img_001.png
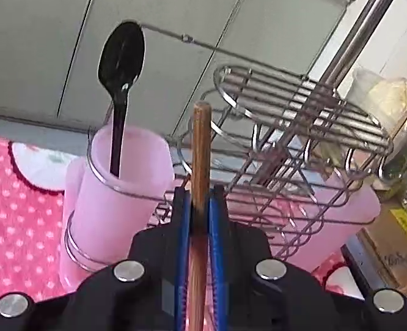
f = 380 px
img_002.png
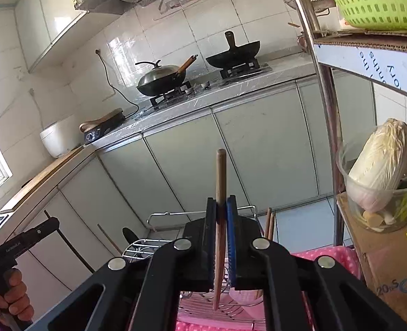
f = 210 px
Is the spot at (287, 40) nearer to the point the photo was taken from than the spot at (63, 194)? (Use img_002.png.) No
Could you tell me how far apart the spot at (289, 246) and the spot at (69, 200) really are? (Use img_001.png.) Looks like 22.3 cm.
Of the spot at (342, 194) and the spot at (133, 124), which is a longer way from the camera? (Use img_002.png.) The spot at (133, 124).
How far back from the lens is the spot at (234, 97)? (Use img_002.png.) Estimated at 87.5 cm.
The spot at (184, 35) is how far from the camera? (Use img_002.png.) I'd say 124.9 cm.
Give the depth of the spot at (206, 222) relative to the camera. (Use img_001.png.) That's 11.8 cm.
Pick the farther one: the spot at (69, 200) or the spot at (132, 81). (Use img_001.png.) The spot at (69, 200), I'd say.
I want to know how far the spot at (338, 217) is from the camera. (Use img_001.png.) It's about 32.5 cm away.
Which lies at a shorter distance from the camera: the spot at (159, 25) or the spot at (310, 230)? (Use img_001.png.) The spot at (310, 230).
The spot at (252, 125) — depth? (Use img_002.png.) About 92.8 cm from the camera.
